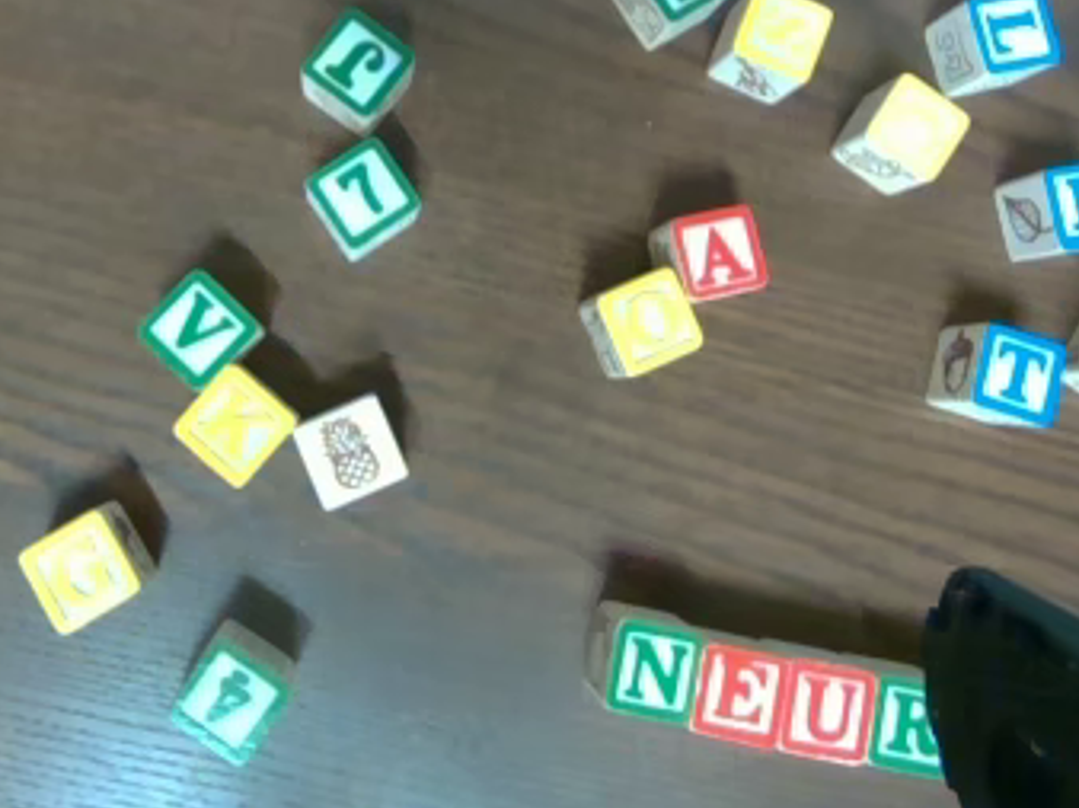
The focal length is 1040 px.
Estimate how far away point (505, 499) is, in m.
0.376
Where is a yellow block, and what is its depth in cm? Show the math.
Location: (234, 423)
Edges: (205, 458), (267, 389)
Span in the image = √((267 - 205)² + (458 - 389)²) = 93 px
True span ≈ 3.0 cm
Depth = focal length × true span / span in the image = 1040 × 3.0 / 93 = 33.5 cm
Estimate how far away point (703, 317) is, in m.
0.388
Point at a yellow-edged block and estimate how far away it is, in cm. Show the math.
Location: (87, 563)
Edges: (39, 595), (138, 537)
Span in the image = √((138 - 39)² + (595 - 537)²) = 115 px
True span ≈ 3.5 cm
Depth = focal length × true span / span in the image = 1040 × 3.5 / 115 = 31.7 cm
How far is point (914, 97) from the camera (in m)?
0.372
